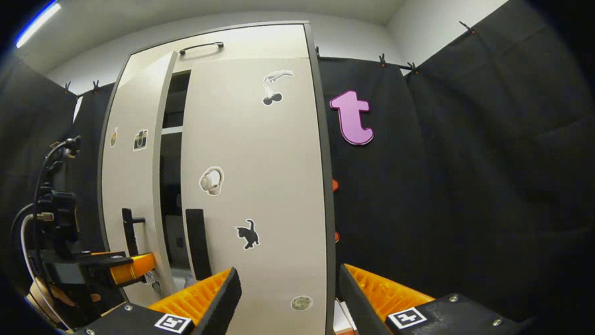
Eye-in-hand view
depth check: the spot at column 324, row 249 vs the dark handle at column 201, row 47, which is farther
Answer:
The dark handle at column 201, row 47.
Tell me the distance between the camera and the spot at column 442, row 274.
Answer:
0.67 m.
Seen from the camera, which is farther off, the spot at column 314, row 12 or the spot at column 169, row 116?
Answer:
The spot at column 314, row 12.
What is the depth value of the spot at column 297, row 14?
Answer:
1.64 m.
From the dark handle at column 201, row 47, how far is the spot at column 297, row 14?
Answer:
1.85 m.
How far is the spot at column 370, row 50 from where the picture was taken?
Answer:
1.58 m.
